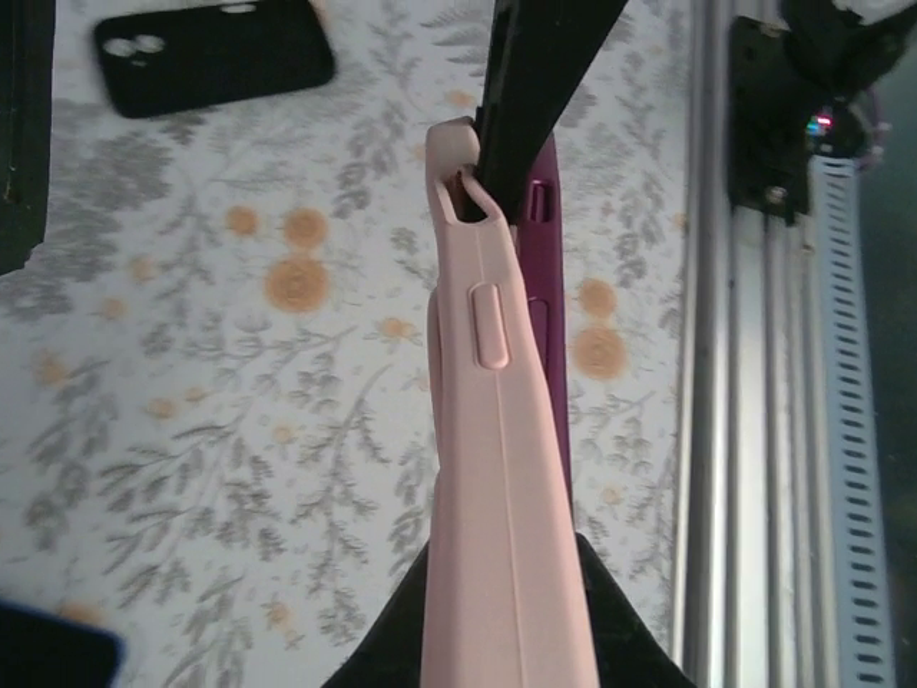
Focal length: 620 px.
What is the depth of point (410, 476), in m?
0.369
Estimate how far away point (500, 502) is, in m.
0.060
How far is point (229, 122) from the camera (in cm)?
41.9
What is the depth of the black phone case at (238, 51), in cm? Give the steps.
Physical span ≈ 15.1 cm
Edge pixels: (101, 71), (326, 39)
Span in the image = sqrt((326 - 101)^2 + (71 - 39)^2) = 227 px
Distance = focal length * physical span / span in the image = 620 * 15.1 / 227 = 41.2 cm
